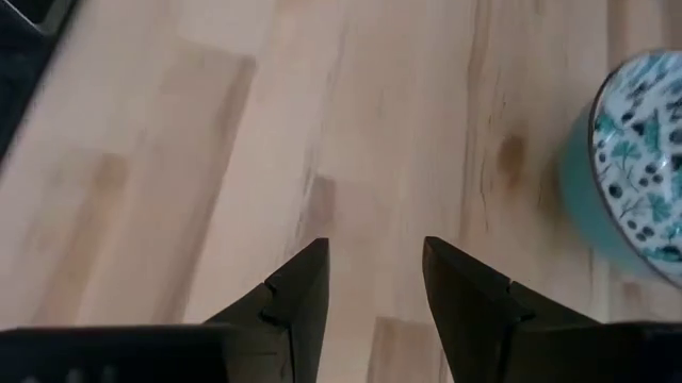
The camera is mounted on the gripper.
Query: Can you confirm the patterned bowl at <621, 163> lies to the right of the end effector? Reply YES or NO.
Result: YES.
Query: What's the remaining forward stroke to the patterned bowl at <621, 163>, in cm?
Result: 10.0 centimeters.
